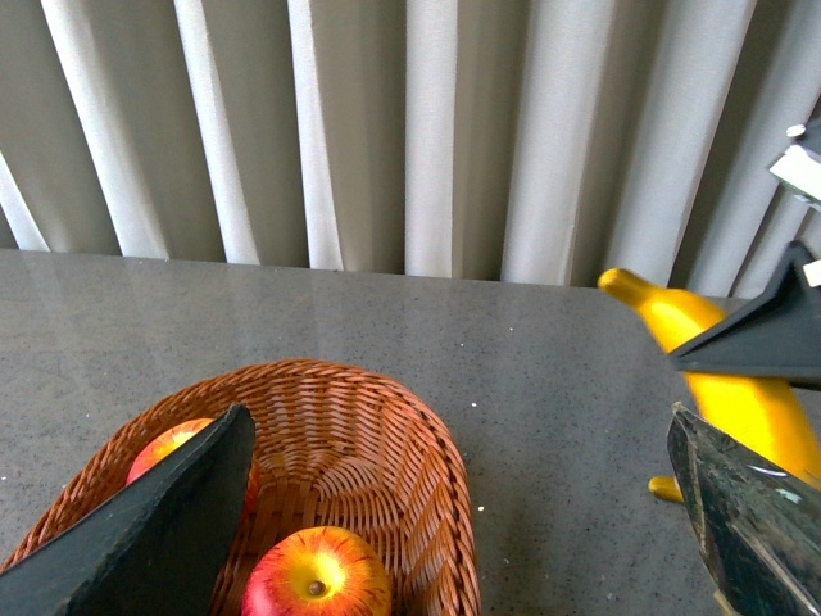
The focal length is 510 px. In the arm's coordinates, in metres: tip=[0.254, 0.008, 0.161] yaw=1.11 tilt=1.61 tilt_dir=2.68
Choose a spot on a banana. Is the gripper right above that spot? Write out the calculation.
Banana: pixel (760, 411)
Spot straight below the gripper: below the image
Gap right in the image ≈ 0.133 m
Gap up in the image ≈ 0.079 m
Image right, in the arm's axes = (cos(yaw), sin(yaw)) = (cos(1.11), sin(1.11)) = (0.445, 0.896)
Image up, in the arm's axes = (-sin(yaw), cos(yaw)) = (-0.896, 0.445)
Move = gap right * image right + gap up * image up = 0.133 * (0.445, 0.896) + 0.079 * (-0.896, 0.445) = (-0.012, 0.154) m
New position = tip + move = (0.254, 0.008) + (-0.012, 0.154) = (0.242, 0.162) m
Length of the move = sqrt((-0.012)^2 + 0.154^2) = 0.154 m
Lined up (within 0.02 m)? 0.154 >= 0.02, so no
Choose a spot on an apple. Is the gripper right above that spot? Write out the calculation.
Apple: pixel (323, 570)
Spot straight below the gripper: below the image
Gap right in the image ≈ -0.046 m
Gap up in the image ≈ 0.081 m
Image right, in the arm's axes = (cos(yaw), sin(yaw)) = (cos(1.11), sin(1.11)) = (0.445, 0.896)
Image up, in the arm's axes = (-sin(yaw), cos(yaw)) = (-0.896, 0.445)
Move = gap right * image right + gap up * image up = -0.046 * (0.445, 0.896) + 0.081 * (-0.896, 0.445) = (-0.093, -0.005) m
New position = tip + move = (0.254, 0.008) + (-0.093, -0.005) = (0.161, 0.003) m
Length of the move = sqrt((-0.093)^2 + (-0.005)^2) = 0.093 m
Lined up (within 0.02 m)? 0.093 >= 0.02, so no
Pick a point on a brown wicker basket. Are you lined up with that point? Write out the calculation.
Brown wicker basket: pixel (354, 456)
Spot straight below the gripper: below the image
Gap right in the image ≈ -0.044 m
Gap up in the image ≈ 0.217 m
Image right, in the arm's axes = (cos(yaw), sin(yaw)) = (cos(1.11), sin(1.11)) = (0.445, 0.896)
Image up, in the arm's axes = (-sin(yaw), cos(yaw)) = (-0.896, 0.445)
Move = gap right * image right + gap up * image up = -0.044 * (0.445, 0.896) + 0.217 * (-0.896, 0.445) = (-0.214, 0.057) m
New position = tip + move = (0.254, 0.008) + (-0.214, 0.057) = (0.040, 0.065) m
Length of the move = sqrt((-0.214)^2 + 0.057^2) = 0.221 m
Lined up (within 0.02 m)? 0.221 >= 0.02, so no
